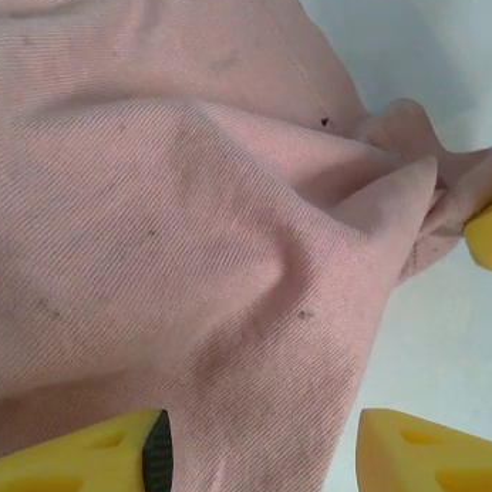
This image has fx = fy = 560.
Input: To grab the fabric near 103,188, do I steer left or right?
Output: Left for the fabric near 103,188.
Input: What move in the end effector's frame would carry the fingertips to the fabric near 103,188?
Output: The gripper should go 36 mm to the left, 26 mm up and 47 mm forward.
